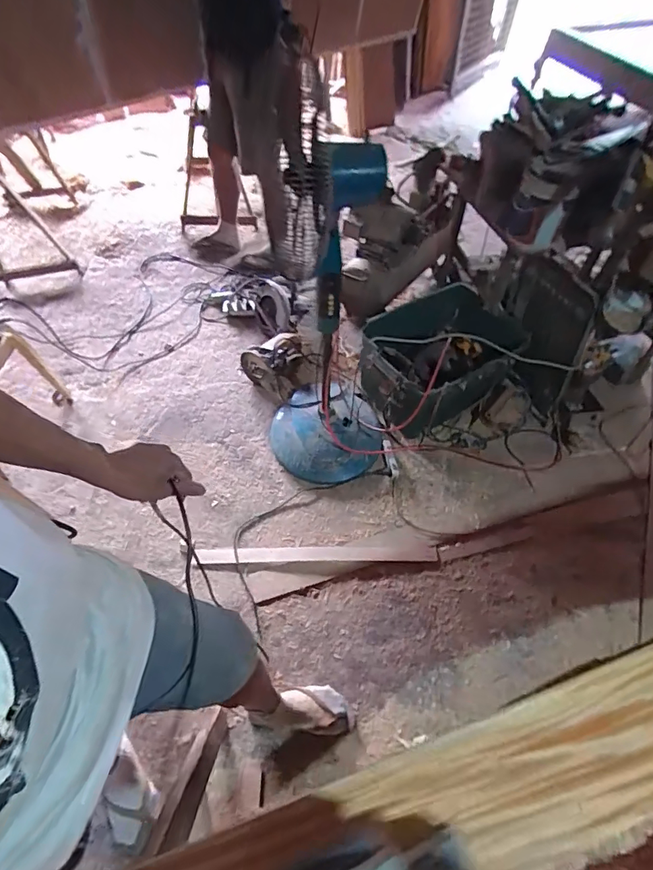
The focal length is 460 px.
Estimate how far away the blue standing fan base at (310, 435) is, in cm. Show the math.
Edge pixels: (268, 435), (383, 436)
Real size ≈ 40.8 cm
Apparent size = sqrt((383 - 268)^2 + (436 - 435)^2) = 115 px
Depth = focal length * real size / apparent size = 460 * 40.8 / 115 = 163.2 cm
